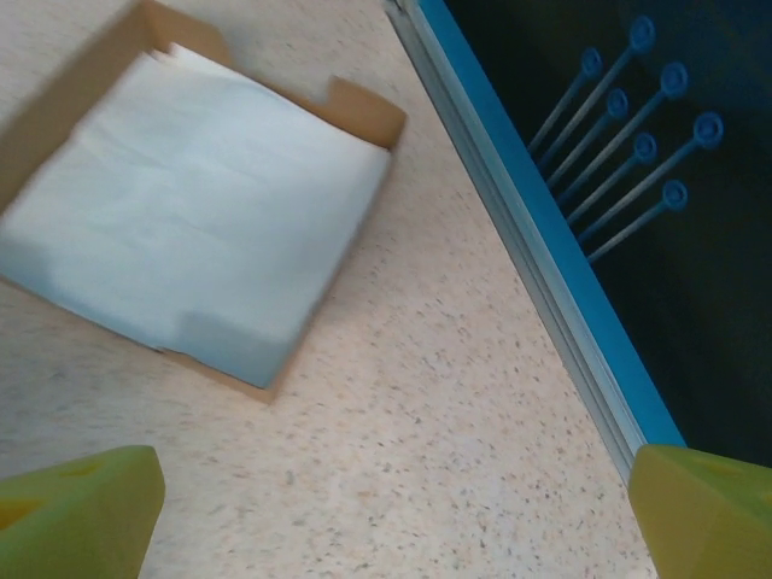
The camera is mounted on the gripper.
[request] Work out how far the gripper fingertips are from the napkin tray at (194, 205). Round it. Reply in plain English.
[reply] Straight-line range from the fingertips to the napkin tray at (194, 205): 11in.
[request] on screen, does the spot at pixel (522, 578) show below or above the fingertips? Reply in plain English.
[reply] In the image, the spot at pixel (522, 578) is below the fingertips.
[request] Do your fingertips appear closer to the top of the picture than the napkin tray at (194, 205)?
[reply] No.
